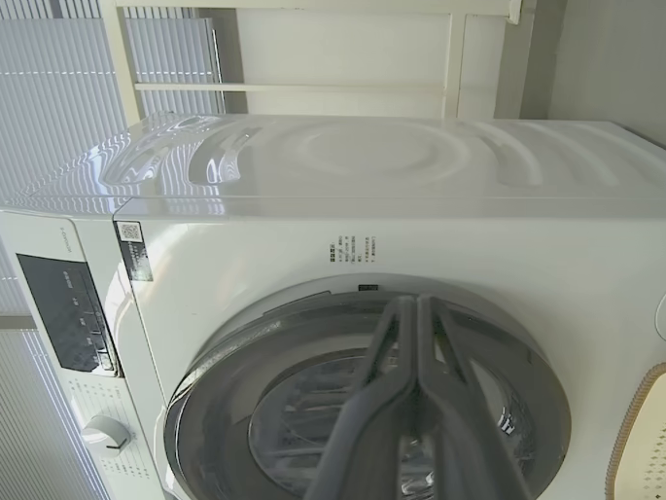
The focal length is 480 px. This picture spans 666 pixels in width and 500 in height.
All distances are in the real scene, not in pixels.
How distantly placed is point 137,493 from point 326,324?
1.113 feet

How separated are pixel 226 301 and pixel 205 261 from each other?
0.147ft

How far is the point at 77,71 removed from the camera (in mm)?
1026

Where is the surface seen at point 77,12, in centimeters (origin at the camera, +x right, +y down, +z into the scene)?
(-50.1, -46.9, 98.2)

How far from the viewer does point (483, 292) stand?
42.2cm

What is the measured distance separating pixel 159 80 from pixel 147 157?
0.593 meters

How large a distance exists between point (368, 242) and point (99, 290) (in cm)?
24.7

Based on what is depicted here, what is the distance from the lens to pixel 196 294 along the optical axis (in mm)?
457

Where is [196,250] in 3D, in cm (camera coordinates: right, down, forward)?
(-11.7, 0.0, 43.4)

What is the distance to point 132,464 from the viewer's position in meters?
0.551

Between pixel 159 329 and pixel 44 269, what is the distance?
0.113 m

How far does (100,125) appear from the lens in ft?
3.506

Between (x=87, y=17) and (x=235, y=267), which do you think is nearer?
(x=235, y=267)

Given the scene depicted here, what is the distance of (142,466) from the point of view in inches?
21.71

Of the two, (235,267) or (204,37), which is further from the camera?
(204,37)

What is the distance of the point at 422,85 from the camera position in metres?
1.036

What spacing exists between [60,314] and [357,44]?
79.0 cm

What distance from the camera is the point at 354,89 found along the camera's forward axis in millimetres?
1055

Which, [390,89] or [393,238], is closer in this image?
[393,238]

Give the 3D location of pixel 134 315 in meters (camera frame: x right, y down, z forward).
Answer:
(-0.181, 0.060, 0.470)

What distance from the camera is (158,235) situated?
43.2 cm
